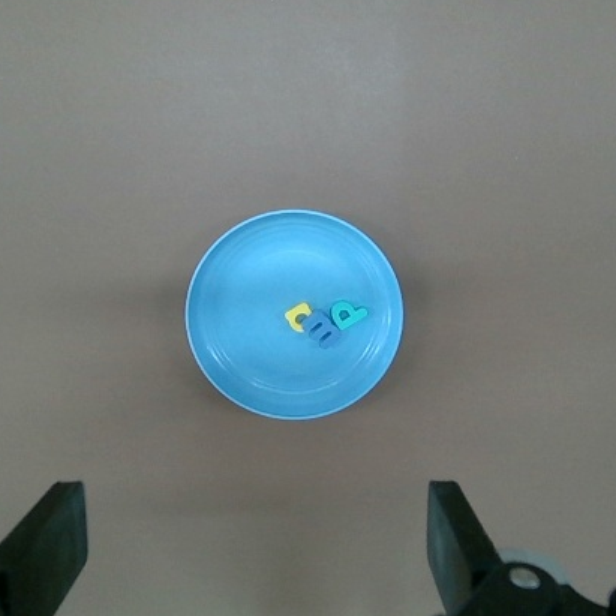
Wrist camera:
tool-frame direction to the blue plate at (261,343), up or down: Down.
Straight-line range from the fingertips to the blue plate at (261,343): 387 mm.
